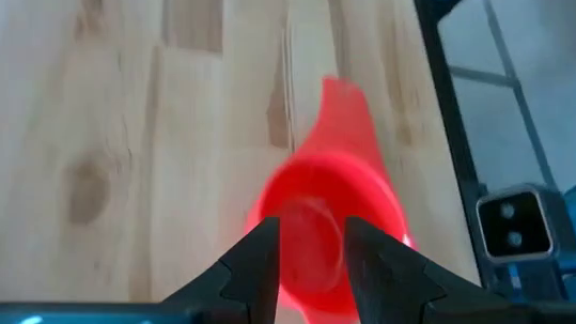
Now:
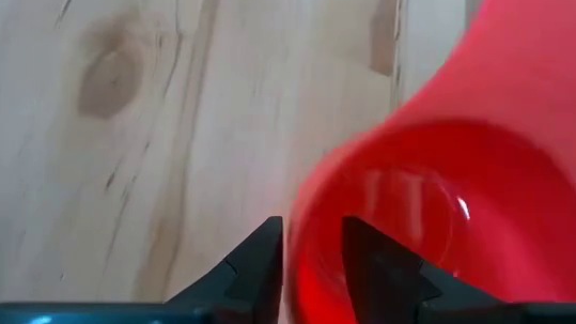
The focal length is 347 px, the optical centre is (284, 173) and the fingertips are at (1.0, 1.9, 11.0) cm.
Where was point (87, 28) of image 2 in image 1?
[66, 166]
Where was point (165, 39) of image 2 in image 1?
[121, 160]
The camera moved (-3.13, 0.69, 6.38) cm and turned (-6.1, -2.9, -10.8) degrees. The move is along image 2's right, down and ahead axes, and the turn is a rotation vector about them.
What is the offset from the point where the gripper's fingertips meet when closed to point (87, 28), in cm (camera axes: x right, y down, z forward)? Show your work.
In image 1: (66, 166)
Lens distortion: small
Corrected for the turn = (66, 166) rotated by (6.1, 2.9, 10.8) degrees = (95, 91)
Shift in y = 91 - 28 = 63 px
Pixels from centre = 91 - 173 = -82 px
Depth = (focal length × move down - pixels from centre × move ahead) / shift = (347 × 0.69 - (-82) × 6.38) / 63 = (239.43 - (-523.16)) / 63 = 762.59 / 63 = 12.1 cm
Right of the camera = (x - centre x) × depth / focal length = (87 - 284) × 12.1 / 347 = -6.9 cm
Down from the camera = (y - centre y) × depth / focal length = (28 - 173) × 12.1 / 347 = -5.1 cm
From the fingertips = (right, down, depth) - fingertips = (-6.9, -5.1, 12.1) - (1.0, 1.9, 11.0) = (-7.9, -7.0, 1.1) cm
Would closing now pinch that exact spot? no
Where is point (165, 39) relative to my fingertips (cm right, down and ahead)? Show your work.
In image 1: (121, 160)
Lens distortion: small
Corrected for the turn = (121, 160) rotated by (6.1, 2.9, 10.8) degrees = (148, 95)
Shift in y = 95 - 39 = 56 px
Pixels from centre = 95 - 173 = -78 px
Depth = (focal length × move down - pixels from centre × move ahead) / shift = (347 × 0.69 - (-78) × 6.38) / 56 = (239.43 - (-497.64)) / 56 = 737.07 / 56 = 13.2 cm
Right of the camera = (x - centre x) × depth / focal length = (165 - 284) × 13.2 / 347 = -4.5 cm
Down from the camera = (y - centre y) × depth / focal length = (39 - 173) × 13.2 / 347 = -5.1 cm
From the fingertips = (right, down, depth) - fingertips = (-4.5, -5.1, 13.2) - (1.0, 1.9, 11.0) = (-5.5, -7.0, 2.2) cm
Would closing now pinch that exact spot? no
